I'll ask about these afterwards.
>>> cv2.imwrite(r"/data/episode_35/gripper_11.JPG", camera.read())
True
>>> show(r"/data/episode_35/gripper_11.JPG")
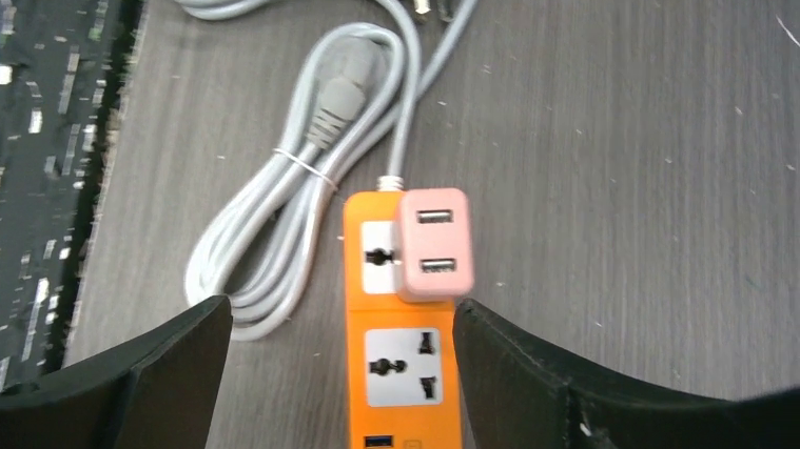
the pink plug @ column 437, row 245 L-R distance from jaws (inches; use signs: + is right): 1.4
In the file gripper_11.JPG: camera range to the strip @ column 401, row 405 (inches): 7.8
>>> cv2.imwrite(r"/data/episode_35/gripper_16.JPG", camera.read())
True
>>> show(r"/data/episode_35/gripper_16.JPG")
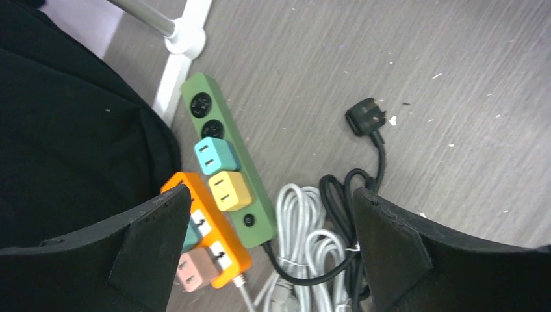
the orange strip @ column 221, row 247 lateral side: left
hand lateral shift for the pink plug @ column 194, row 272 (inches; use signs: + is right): -3.4
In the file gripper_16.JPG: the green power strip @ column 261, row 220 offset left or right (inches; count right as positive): -0.5
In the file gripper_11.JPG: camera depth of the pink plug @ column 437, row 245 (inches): 6.5
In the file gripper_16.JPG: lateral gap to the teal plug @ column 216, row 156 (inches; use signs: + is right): -2.4
